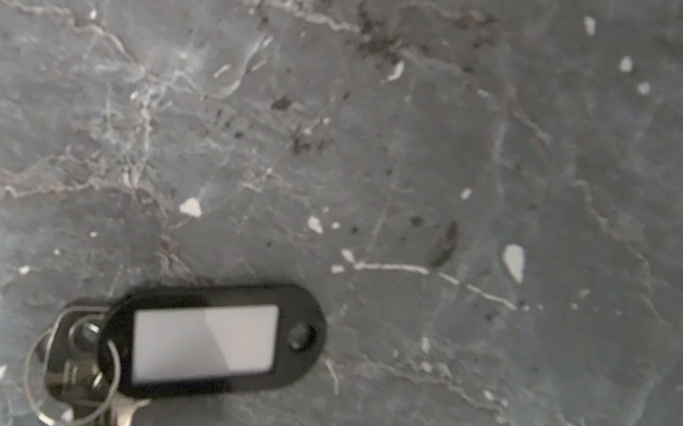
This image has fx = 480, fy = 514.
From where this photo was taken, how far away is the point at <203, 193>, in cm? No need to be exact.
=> 9 centimetres
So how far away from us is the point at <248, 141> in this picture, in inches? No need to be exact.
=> 4 inches
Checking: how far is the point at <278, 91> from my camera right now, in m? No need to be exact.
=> 0.09 metres
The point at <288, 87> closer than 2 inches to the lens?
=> No
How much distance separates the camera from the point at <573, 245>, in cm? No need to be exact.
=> 14 centimetres
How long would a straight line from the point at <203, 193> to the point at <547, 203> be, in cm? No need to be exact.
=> 8 centimetres
